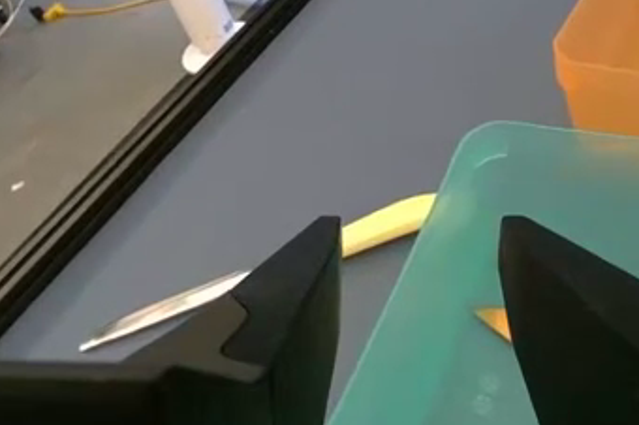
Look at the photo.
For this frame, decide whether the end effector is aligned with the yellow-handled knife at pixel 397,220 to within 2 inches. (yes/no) No
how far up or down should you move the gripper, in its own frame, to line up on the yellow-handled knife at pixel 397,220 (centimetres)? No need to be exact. Down 10 centimetres
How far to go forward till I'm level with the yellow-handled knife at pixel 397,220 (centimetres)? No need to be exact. 19 centimetres
